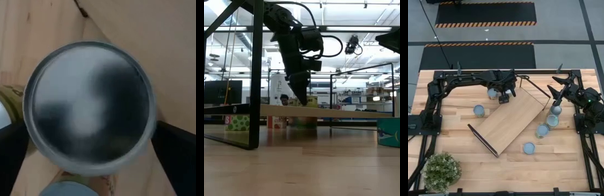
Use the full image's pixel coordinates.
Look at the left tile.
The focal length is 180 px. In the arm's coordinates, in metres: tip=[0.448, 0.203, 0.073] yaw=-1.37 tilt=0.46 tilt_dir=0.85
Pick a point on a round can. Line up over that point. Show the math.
Round can: pixel (90, 107)
Going straight down, the gripper lands at: (94, 129)
Gap right in the picture ≈ 0.002 m
Gap up in the picture ≈ 0.014 m
Picture right, in the arm's axes = (cos(yaw), sin(yaw)) = (cos(-1.37), sin(-1.37)) = (0.199, -0.980)
Picture up, in the arm's axes = (-sin(yaw), cos(yaw)) = (0.980, 0.199)
Move = gap right · picture right + gap up · picture up = 0.002 · (0.199, -0.980) + 0.014 · (0.980, 0.199) = (0.014, 0.001) m
New position = tip + move = (0.448, 0.203) + (0.014, 0.001) = (0.462, 0.204) m
Distance to move = √(0.014² + 0.001²) = 0.014 m
Lined up before the move (within 0.02 m)? 0.014 < 0.02, so yes
